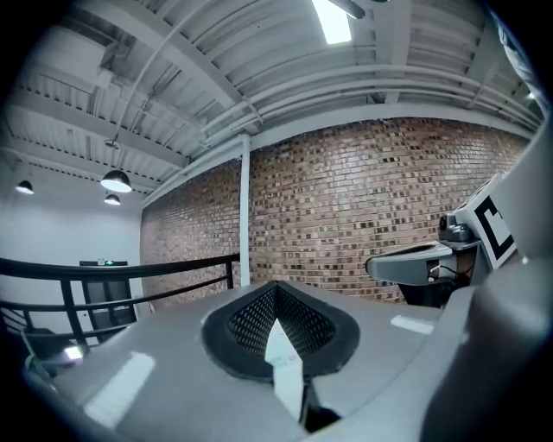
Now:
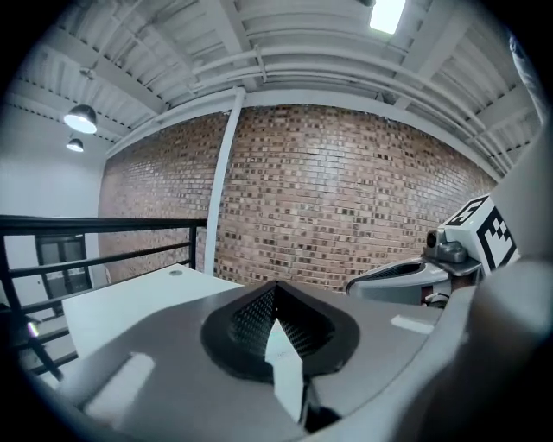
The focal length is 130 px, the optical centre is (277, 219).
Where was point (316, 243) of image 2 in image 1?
[342, 262]
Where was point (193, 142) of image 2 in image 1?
[217, 189]
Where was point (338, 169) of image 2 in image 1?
[347, 186]
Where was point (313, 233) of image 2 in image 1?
[336, 252]
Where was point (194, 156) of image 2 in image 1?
[221, 201]
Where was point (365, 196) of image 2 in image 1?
[380, 205]
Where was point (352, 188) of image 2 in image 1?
[365, 201]
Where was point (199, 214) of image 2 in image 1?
[232, 250]
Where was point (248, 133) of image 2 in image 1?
[260, 173]
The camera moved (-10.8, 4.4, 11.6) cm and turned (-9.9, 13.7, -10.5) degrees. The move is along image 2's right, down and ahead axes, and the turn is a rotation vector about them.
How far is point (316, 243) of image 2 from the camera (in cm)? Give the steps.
In image 1: (342, 262)
Lens distortion: too large to triangulate
Estimated depth ≈ 113.5 cm
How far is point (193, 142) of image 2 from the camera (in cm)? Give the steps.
In image 1: (217, 189)
Lens distortion: too large to triangulate
Estimated depth ≈ 138.2 cm
